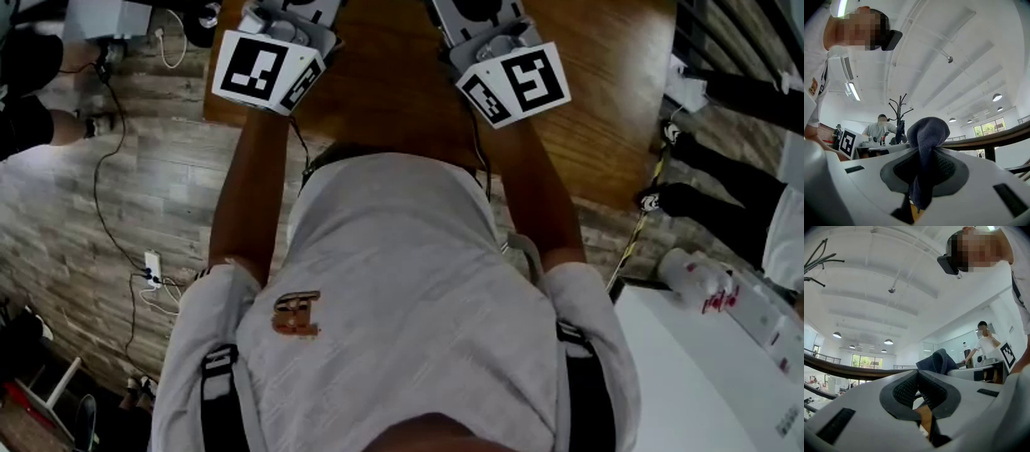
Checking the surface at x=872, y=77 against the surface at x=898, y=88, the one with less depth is the surface at x=872, y=77.
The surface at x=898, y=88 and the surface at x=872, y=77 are 164 centimeters apart.
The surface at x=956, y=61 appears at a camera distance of 247 centimeters.
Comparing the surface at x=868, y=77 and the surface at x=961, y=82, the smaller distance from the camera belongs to the surface at x=868, y=77.
